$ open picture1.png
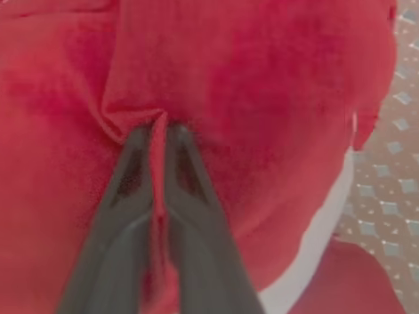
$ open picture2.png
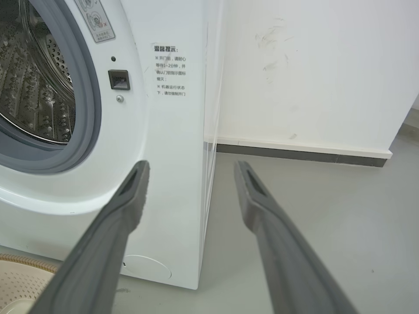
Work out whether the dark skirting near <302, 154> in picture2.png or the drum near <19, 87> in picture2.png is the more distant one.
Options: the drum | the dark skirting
the dark skirting

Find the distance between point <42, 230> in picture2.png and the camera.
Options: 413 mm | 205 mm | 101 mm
413 mm

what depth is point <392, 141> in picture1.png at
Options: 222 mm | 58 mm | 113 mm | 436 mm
222 mm

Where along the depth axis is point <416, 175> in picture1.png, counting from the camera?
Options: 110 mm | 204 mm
204 mm

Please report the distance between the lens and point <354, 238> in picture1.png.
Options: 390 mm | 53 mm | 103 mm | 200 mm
200 mm

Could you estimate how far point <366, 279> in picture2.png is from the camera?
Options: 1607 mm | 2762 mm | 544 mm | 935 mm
544 mm

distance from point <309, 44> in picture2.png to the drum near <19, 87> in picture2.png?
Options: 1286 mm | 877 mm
877 mm

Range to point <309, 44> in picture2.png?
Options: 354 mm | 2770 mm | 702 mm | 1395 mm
702 mm

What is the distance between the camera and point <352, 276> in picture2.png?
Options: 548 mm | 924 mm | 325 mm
548 mm

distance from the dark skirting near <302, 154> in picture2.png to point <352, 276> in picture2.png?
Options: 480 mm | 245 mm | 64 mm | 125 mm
480 mm

